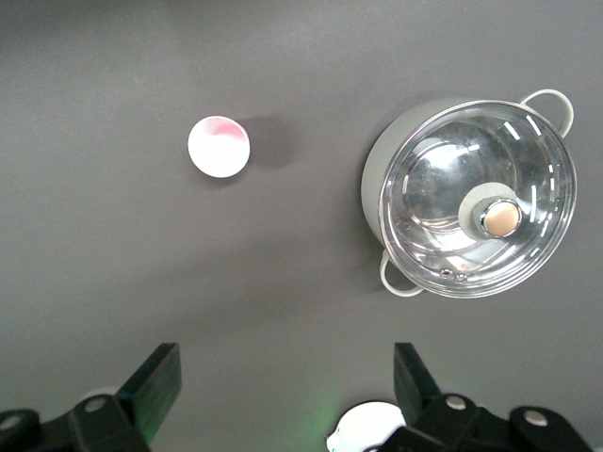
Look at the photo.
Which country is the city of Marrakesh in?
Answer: Marrakesh is in Morocco.
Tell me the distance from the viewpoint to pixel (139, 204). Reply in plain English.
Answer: Depth: 0.563 metres.
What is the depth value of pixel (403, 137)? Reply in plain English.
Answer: Somewhere near 0.424 metres.
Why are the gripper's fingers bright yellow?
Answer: They aren't yellow; they're black.
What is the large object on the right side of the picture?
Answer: It is a pot covered with a clear lid.
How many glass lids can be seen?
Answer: One
